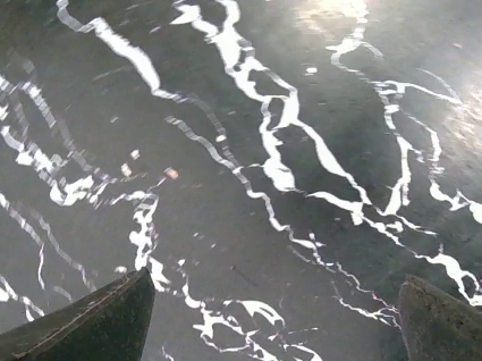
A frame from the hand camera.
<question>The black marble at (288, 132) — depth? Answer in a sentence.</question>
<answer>In this image, the depth of the black marble at (288, 132) is roughly 0.24 meters.</answer>
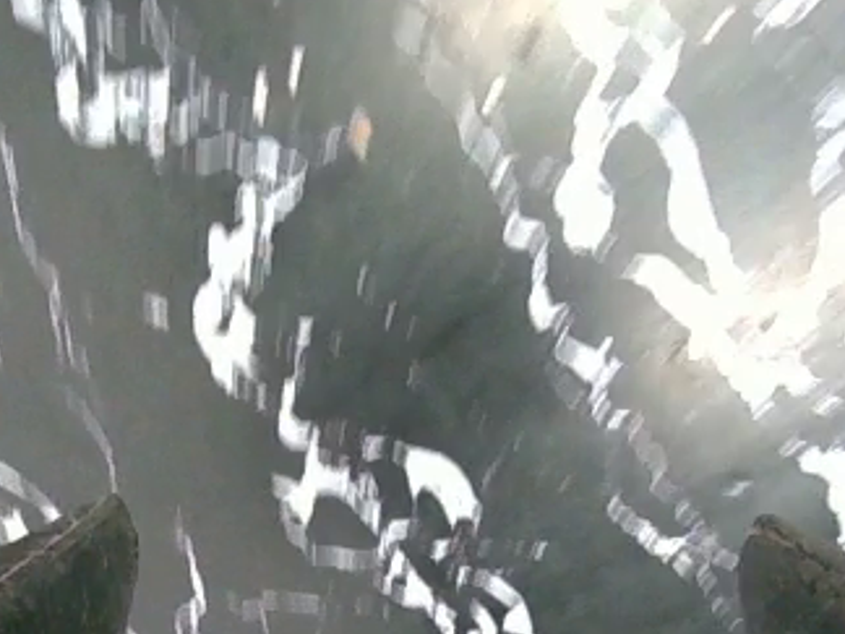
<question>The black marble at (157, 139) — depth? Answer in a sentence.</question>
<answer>In this image, the depth of the black marble at (157, 139) is roughly 0.28 meters.</answer>
